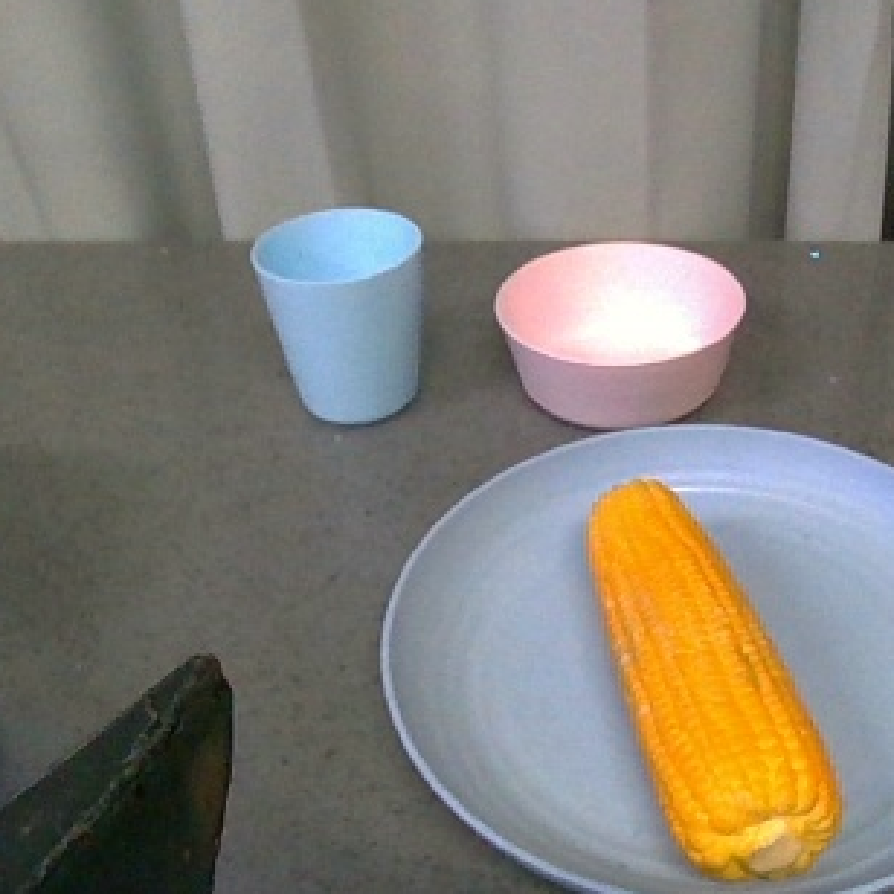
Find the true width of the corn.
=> 4.9 cm
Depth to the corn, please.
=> 35.9 cm
